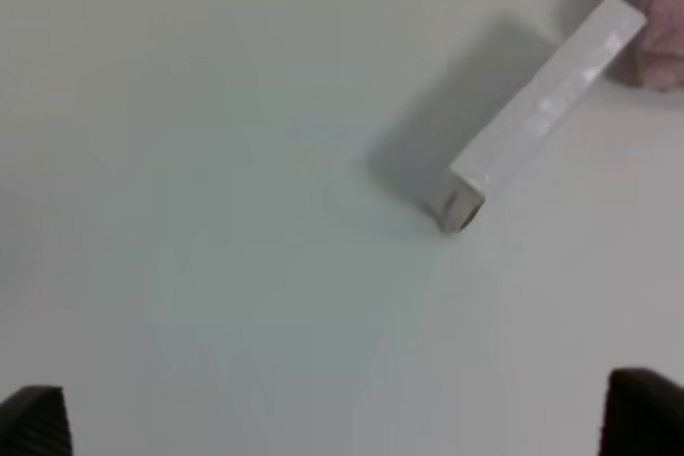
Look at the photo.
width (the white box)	2.9 centimetres.
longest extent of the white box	17.3 centimetres.
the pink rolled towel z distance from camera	46.6 centimetres.
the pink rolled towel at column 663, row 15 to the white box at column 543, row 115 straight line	10.7 centimetres.
